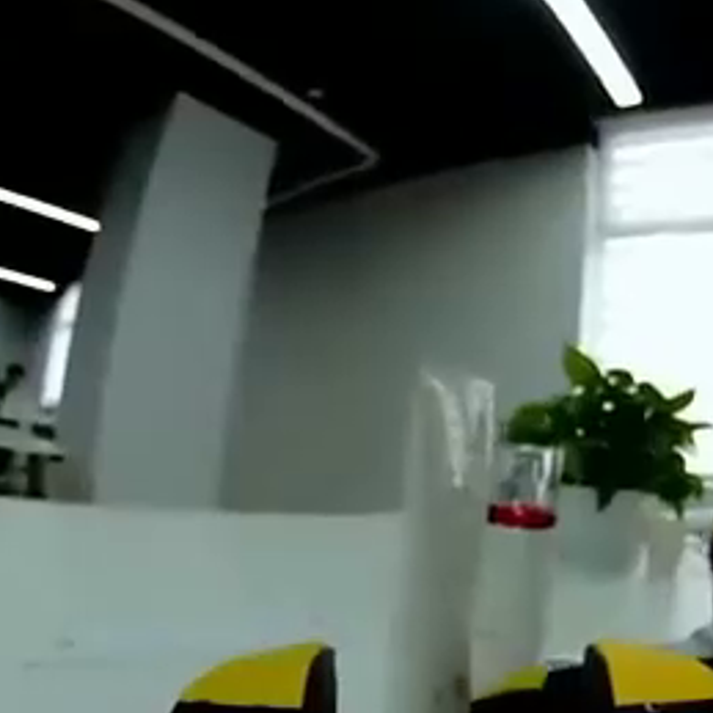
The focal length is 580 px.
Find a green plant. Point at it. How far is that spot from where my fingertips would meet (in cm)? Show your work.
Where the fingertips would meet: at (433, 607), depth ≈ 12.4 cm
Green plant: at (626, 436), depth ≈ 93.5 cm
Ahead = object depth − fingertip depth = 93.5 − 12.4 = 81.1 cm
Right of the fingertips ≈ 30.4 cm
Down from the fingertips ≈ 3.9 cm
Distance = √(ahead² + right² + down²) = √(81.1² + 30.4² + 3.9²) = 86.7 cm
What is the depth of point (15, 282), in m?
3.931
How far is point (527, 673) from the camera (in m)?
0.242
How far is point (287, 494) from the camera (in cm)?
344.5
